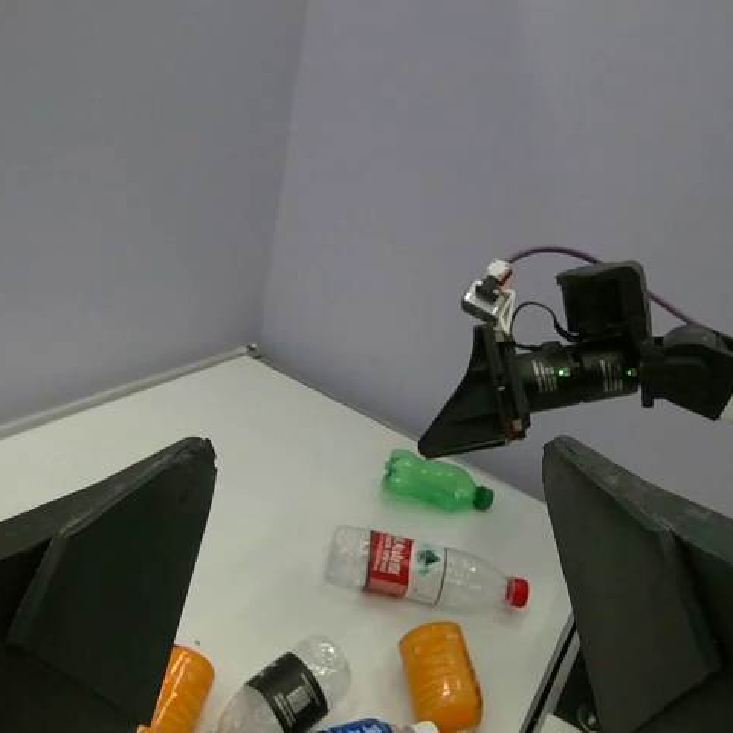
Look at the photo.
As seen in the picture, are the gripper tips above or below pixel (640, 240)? below
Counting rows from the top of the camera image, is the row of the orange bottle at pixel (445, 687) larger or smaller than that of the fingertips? larger
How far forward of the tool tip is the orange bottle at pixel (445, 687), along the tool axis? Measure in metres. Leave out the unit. 0.031
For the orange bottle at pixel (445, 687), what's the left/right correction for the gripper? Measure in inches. right 1.8
